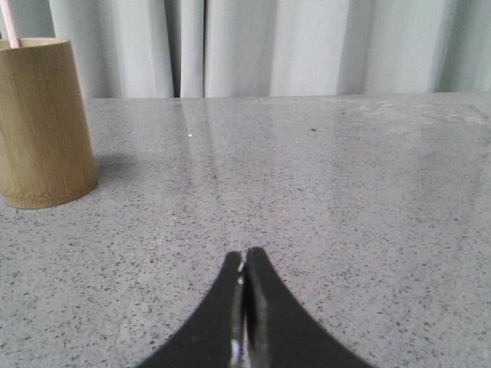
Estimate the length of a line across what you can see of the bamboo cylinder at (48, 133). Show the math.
Physical size ≈ 14.6 cm
Opposite edges: (48, 38), (48, 206)
Size in pixels = 206 − 38 = 168 px
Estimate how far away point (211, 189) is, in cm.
34.9
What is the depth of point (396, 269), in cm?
24.5
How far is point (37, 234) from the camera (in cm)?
28.4
